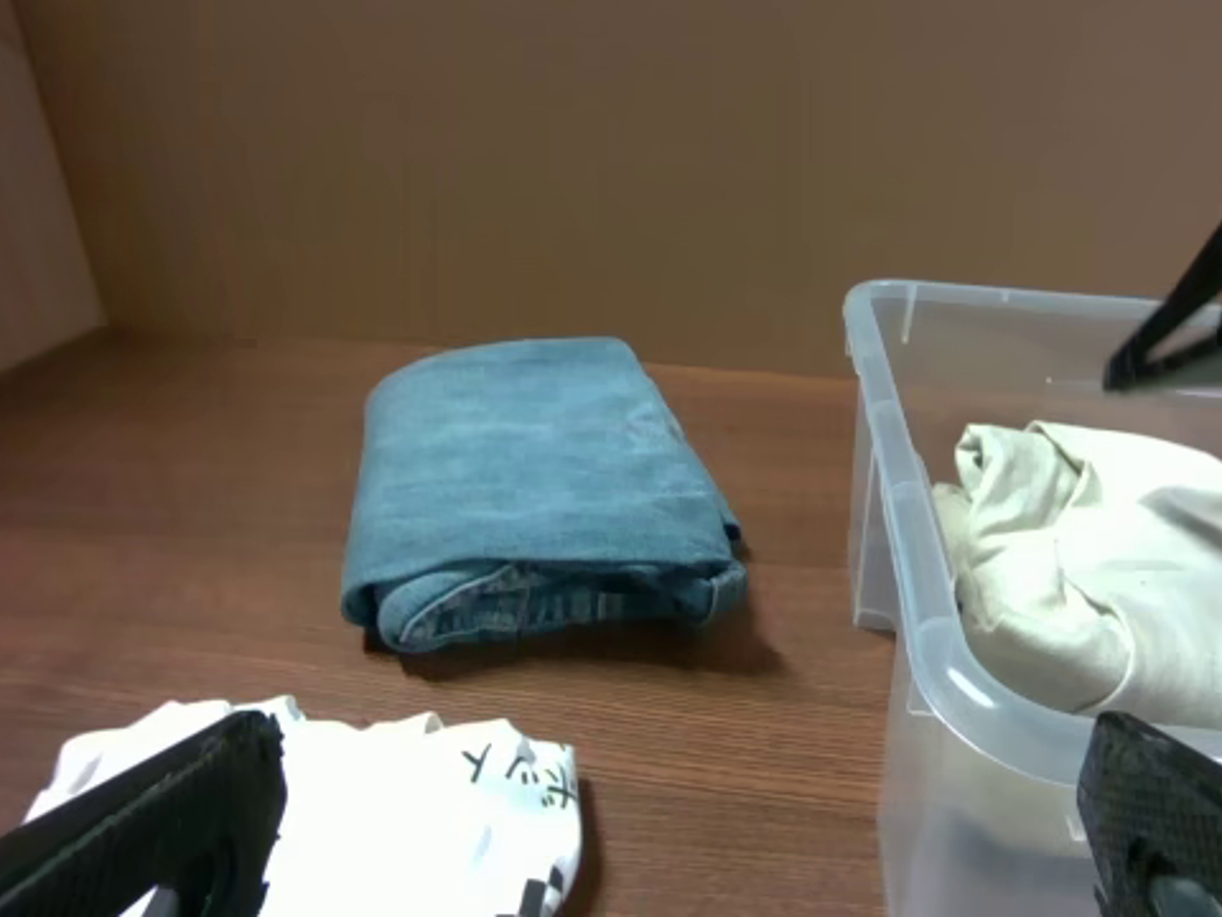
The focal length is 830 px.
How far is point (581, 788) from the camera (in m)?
0.292
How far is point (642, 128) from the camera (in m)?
0.544
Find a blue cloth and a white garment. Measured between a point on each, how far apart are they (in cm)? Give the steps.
Blue cloth: pixel (543, 518), depth ≈ 35.4 cm
White garment: pixel (428, 824), depth ≈ 24.4 cm
Offset in the image plane ≈ 8.4 cm
Depth offset = 35.4 − 24.4 = 11.0 cm
Distance = √(offset in the image plane² + depth offset²) = √(8.4² + 11.0²) = 13.8 cm
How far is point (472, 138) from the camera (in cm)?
55.8
